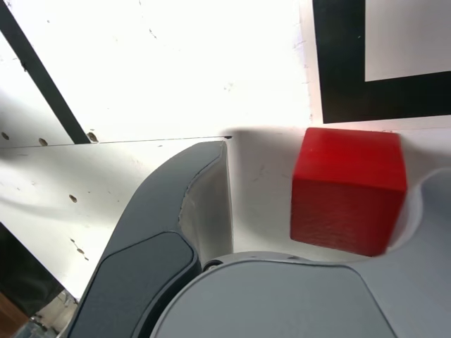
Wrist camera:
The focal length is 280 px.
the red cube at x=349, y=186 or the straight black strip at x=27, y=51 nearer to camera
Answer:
red cube
